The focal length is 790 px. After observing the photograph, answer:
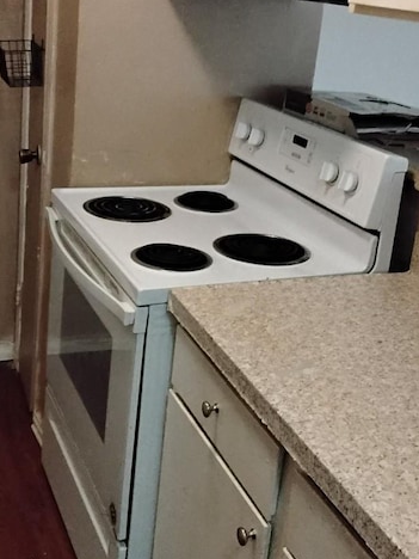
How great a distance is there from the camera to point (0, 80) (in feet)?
8.81

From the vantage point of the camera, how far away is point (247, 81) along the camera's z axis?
2284mm

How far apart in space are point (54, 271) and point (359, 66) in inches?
52.1

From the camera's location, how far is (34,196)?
2.67 meters

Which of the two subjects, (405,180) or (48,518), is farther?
(48,518)

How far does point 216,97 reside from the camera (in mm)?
2267

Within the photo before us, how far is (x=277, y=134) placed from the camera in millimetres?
2114

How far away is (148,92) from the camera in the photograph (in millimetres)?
2184

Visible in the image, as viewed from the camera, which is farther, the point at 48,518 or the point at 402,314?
the point at 48,518

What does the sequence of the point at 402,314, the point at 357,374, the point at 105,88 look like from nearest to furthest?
the point at 357,374 → the point at 402,314 → the point at 105,88

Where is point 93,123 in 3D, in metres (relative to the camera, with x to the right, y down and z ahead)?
(-0.32, -0.43, 2.15)

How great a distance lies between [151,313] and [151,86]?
2.75 feet

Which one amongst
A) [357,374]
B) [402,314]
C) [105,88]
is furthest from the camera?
[105,88]

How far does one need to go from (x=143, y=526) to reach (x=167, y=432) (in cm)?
25

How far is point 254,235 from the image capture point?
1.95 metres

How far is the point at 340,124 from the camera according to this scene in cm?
194

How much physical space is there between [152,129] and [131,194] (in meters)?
0.20

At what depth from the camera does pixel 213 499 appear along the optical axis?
4.90 ft

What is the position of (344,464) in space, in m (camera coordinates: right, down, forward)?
(0.18, 0.25, 1.08)

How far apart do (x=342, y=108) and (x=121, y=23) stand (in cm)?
64

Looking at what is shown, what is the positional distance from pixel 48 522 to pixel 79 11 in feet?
4.65

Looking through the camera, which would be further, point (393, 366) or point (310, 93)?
point (310, 93)

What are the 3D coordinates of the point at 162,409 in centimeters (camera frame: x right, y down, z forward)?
(-10, 27, 171)
